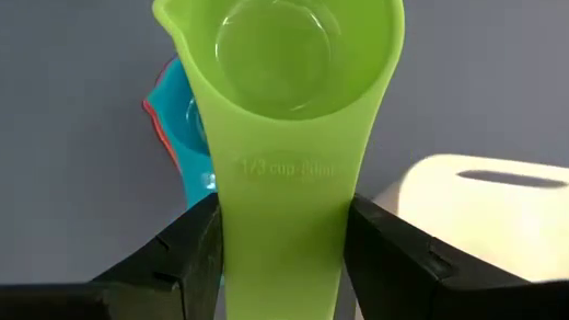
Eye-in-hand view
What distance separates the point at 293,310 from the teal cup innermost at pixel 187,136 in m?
approx. 0.116 meters
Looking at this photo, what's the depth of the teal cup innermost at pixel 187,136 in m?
approx. 0.192 meters
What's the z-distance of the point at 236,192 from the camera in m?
approx. 0.091 meters
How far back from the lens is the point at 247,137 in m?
approx. 0.086 meters
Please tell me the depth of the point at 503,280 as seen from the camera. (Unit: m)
approx. 0.061 meters
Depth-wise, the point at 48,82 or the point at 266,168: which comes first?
the point at 266,168
